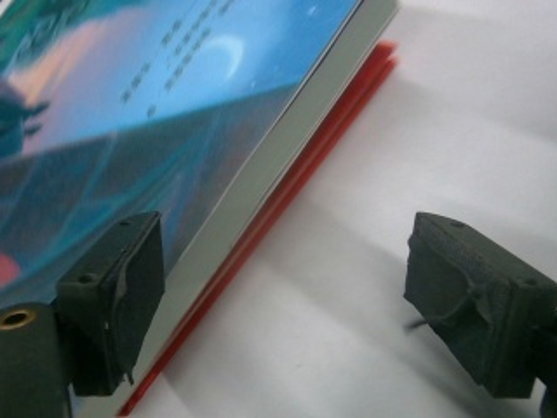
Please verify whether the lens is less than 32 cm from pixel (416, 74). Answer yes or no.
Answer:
yes
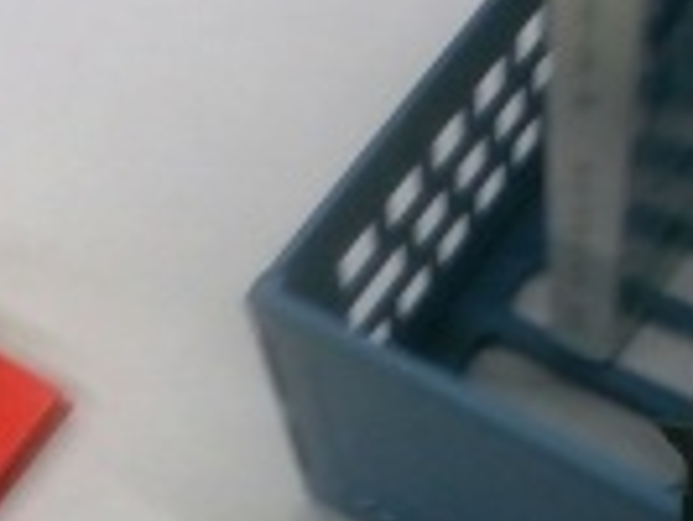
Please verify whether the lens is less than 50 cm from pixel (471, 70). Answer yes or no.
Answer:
yes
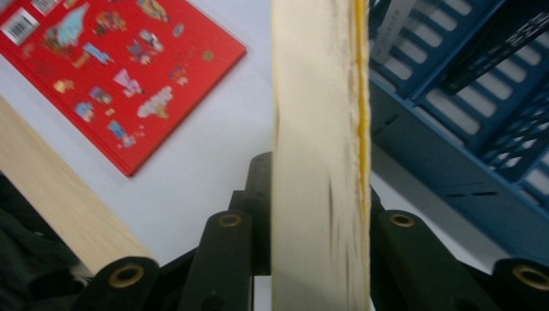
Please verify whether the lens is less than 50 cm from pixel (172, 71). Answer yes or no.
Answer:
yes
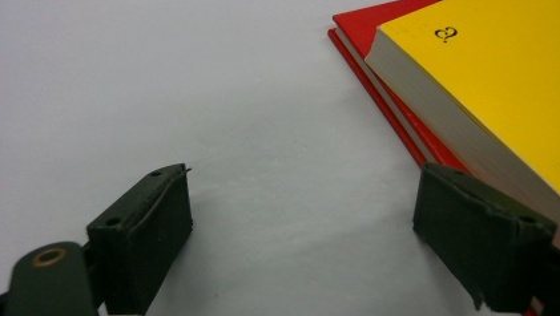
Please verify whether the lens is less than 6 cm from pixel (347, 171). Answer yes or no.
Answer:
no
